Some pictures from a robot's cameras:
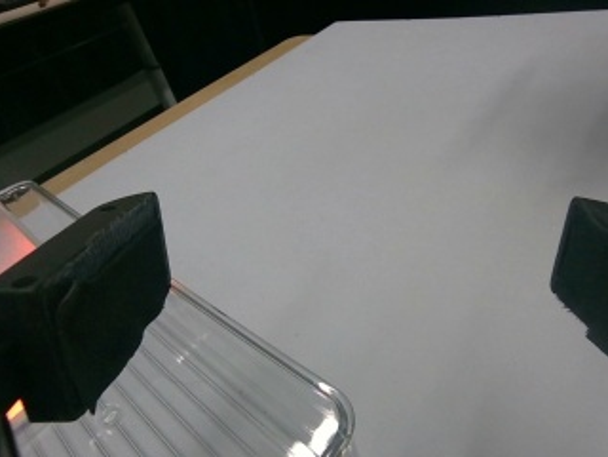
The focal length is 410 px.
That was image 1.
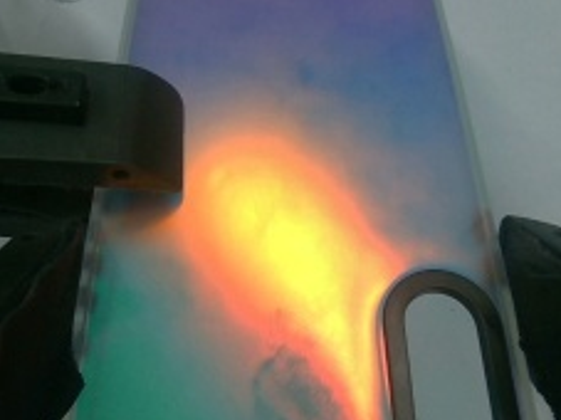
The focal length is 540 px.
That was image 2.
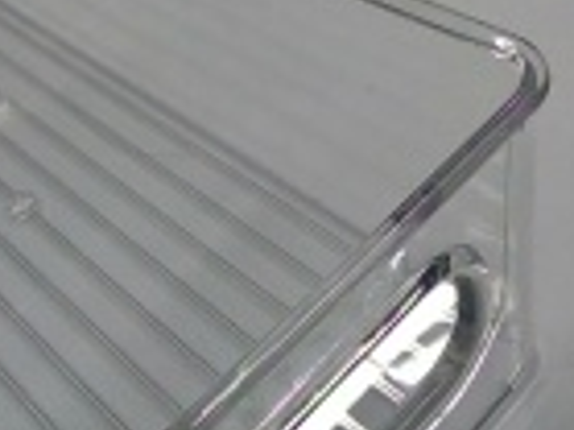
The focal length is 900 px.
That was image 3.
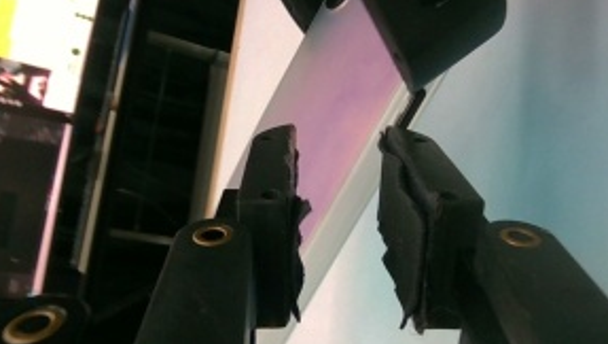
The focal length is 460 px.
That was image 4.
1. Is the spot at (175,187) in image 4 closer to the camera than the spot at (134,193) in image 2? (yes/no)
no
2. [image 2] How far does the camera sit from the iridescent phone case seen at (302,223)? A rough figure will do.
approx. 8cm
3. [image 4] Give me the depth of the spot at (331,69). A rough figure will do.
approx. 15cm
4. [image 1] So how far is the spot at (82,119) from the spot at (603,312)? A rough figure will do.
approx. 183cm
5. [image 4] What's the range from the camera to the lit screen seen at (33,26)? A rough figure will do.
approx. 162cm
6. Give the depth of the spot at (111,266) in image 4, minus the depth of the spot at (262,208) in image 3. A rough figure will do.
138cm
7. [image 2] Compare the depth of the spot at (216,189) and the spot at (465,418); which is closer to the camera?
the spot at (216,189)
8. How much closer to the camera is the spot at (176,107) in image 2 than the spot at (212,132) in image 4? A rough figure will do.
172cm
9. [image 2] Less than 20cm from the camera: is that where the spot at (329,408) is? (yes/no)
yes
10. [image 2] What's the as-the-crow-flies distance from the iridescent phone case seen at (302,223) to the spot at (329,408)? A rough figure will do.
approx. 3cm
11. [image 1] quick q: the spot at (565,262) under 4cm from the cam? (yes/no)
no
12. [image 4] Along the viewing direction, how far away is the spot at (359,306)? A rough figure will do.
approx. 23cm
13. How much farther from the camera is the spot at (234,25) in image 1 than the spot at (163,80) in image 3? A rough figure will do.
217cm
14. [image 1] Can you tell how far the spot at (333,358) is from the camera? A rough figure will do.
approx. 20cm
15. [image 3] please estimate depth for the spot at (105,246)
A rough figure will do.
approx. 22cm
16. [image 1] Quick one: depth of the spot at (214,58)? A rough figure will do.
approx. 238cm
